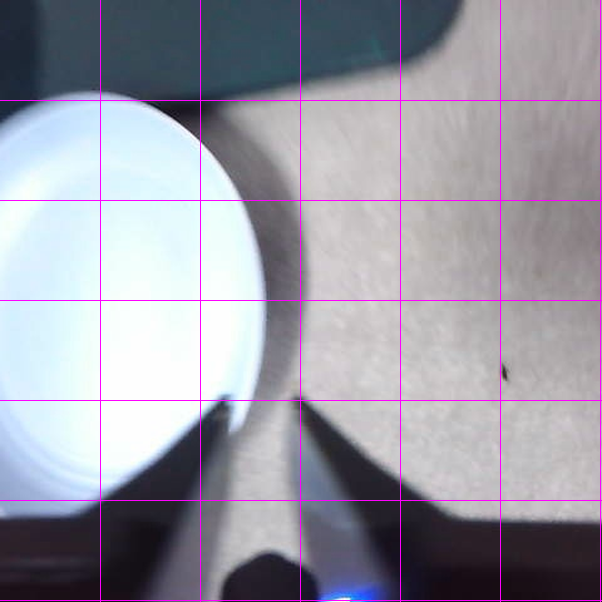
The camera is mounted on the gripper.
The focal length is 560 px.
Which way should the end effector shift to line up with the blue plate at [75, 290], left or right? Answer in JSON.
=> {"answer": "left"}
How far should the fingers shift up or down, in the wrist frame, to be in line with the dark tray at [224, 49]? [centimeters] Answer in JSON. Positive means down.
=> {"down_cm": -8.4}
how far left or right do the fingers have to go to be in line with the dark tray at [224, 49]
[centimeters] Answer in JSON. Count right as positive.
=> {"right_cm": -1.6}
